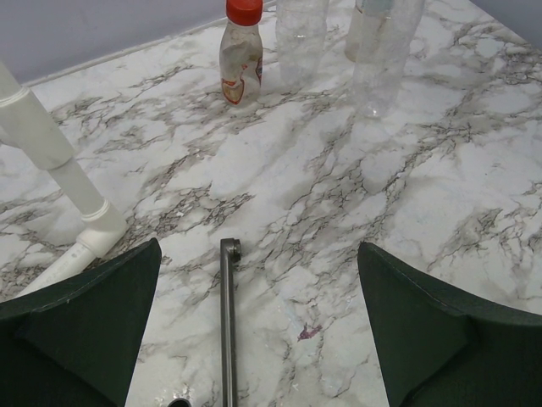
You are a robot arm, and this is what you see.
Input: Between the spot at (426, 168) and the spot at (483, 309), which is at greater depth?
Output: spot at (426, 168)
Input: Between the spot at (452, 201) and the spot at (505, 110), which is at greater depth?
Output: spot at (505, 110)
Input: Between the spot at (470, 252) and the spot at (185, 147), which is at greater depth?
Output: spot at (185, 147)
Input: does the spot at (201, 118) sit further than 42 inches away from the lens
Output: No
